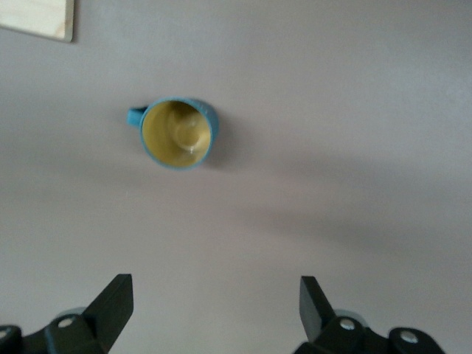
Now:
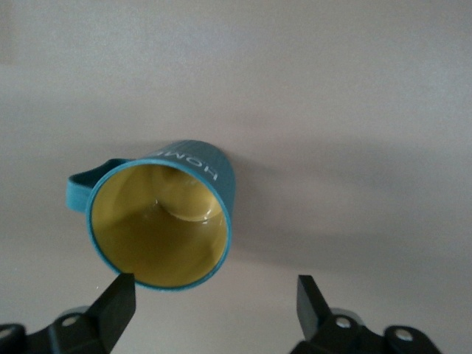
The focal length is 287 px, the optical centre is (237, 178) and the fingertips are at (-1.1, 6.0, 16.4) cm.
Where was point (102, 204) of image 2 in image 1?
[147, 121]
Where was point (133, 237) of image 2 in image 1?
[157, 145]
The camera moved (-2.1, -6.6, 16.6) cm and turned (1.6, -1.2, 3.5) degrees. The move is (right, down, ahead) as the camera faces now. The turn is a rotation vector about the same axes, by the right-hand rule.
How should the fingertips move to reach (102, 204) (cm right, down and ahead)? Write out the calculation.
Match in image 1: (147, 121)
Lens distortion: small
With the camera's turn undone = (147, 121) rotated by (-1.6, 1.2, -3.5) degrees = (151, 135)
Parallax in y = 135 - 204 = -69 px
Pixels from centre = 135 - 178 = -43 px
Depth = (focal length * move down - pixels from centre * move ahead) / parallax = (287 * (-6.6) - (-43) * 16.6) / (-69) = (-1894.2 - (-713.8)) / (-69) = -1180.4 / (-69) = 17.1 cm
Right of the camera ~ -8.2 cm
Down from the camera ~ 1.6 cm
From the fingertips = (right, down, depth) - fingertips = (-8.2, 1.6, 17.1) - (-1.1, 6.0, 16.4) = (-7.1, -4.4, 0.7) cm
Between the fingers? no
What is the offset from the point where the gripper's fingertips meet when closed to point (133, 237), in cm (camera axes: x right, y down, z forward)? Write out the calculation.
Match in image 1: (157, 145)
Lens distortion: small
With the camera's turn undone = (157, 145) rotated by (-1.6, 1.2, -3.5) degrees = (162, 158)
Parallax in y = 158 - 237 = -79 px
Pixels from centre = 158 - 178 = -20 px
Depth = (focal length * move down - pixels from centre * move ahead) / parallax = (287 * (-6.6) - (-20) * 16.6) / (-79) = (-1894.2 - (-332)) / (-79) = -1562.2 / (-79) = 19.8 cm
Right of the camera = (x - centre x) * depth / focal length = (133 - 237) * 19.8 / 287 = -7.2 cm
Down from the camera = (y - centre y) * depth / focal length = (237 - 178) * 19.8 / 287 = 4.1 cm
From the fingertips = (right, down, depth) - fingertips = (-7.2, 4.1, 19.8) - (-1.1, 6.0, 16.4) = (-6.1, -1.9, 3.4) cm
Between the fingers? no
